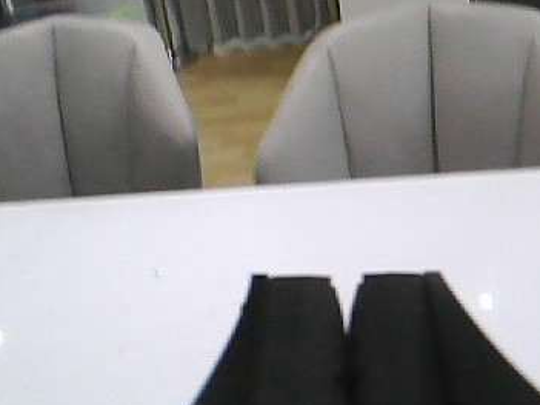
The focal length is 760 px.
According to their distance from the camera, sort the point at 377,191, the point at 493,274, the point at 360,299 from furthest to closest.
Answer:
the point at 377,191, the point at 493,274, the point at 360,299

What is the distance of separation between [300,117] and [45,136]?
0.484 meters

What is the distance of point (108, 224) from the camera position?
0.945 meters

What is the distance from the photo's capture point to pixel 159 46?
1.231 metres

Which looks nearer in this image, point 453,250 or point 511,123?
point 453,250

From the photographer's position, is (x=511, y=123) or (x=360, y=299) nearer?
(x=360, y=299)

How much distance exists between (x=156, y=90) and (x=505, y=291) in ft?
2.216

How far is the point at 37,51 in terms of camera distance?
126.4 centimetres

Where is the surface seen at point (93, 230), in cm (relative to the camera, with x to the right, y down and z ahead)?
(-20.9, 3.1, 93.5)

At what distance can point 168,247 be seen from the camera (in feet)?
2.853

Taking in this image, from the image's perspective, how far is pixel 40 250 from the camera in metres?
0.912

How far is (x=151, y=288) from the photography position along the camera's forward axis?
803mm

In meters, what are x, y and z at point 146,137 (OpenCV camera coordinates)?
(-0.191, -0.102, 1.200)

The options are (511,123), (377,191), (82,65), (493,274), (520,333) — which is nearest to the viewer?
(520,333)

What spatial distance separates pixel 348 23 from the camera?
1.079 m

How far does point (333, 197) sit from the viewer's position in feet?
2.983

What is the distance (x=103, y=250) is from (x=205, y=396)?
2.693 feet

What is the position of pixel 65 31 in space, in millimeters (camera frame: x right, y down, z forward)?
(-335, -281, 1258)

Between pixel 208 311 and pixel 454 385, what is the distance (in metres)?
0.675

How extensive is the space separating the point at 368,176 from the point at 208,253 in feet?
1.075

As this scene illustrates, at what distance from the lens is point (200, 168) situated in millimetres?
1185

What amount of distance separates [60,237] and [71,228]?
0.020 metres
